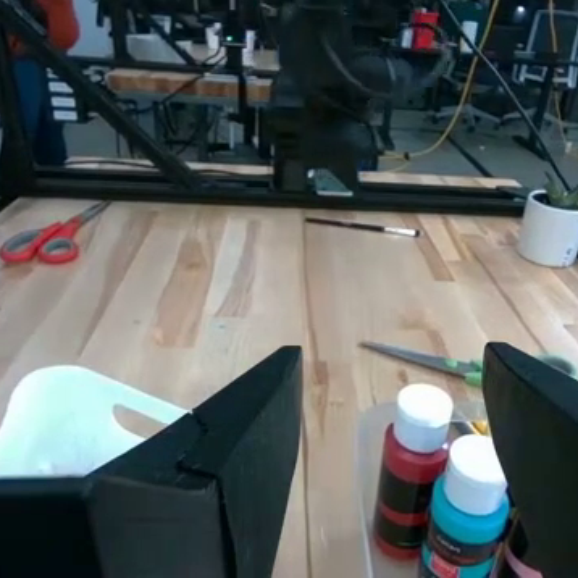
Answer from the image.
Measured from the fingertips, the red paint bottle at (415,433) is 14cm away.
